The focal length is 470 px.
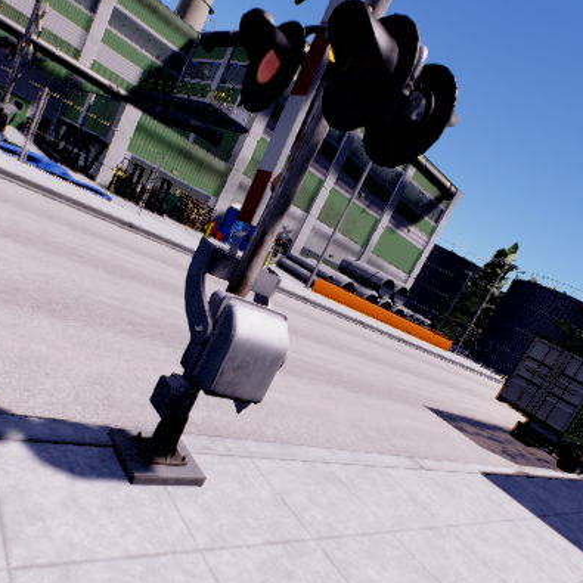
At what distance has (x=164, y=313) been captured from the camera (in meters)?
10.1

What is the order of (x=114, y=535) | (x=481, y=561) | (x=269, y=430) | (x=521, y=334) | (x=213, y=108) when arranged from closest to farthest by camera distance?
(x=114, y=535)
(x=481, y=561)
(x=269, y=430)
(x=213, y=108)
(x=521, y=334)

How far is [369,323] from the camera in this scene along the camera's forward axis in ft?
97.7

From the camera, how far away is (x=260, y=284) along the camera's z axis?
4.12 meters

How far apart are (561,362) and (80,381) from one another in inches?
512

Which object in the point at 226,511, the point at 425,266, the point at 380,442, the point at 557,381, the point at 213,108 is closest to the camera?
the point at 226,511

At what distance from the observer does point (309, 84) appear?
4075 mm

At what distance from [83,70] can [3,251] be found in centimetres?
3890

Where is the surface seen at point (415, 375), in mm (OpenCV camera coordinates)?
(5365, 3686, 19816)

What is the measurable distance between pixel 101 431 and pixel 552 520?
27.3ft

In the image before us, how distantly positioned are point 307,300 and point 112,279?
1597 centimetres

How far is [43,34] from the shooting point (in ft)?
135

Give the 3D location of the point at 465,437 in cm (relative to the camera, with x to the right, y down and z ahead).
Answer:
(496, 418, 1279)

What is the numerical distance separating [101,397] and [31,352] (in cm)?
107

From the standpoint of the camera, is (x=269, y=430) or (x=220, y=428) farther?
(x=269, y=430)

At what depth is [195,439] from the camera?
4.85m

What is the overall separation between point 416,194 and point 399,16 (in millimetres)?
46481

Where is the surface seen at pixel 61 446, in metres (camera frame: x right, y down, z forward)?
(-1.85, 1.27, 3.77)

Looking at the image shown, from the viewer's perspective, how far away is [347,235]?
44302 mm

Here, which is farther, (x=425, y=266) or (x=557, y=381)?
(x=425, y=266)

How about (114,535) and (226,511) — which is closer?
(114,535)

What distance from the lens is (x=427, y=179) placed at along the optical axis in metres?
45.7

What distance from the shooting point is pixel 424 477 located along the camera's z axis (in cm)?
713
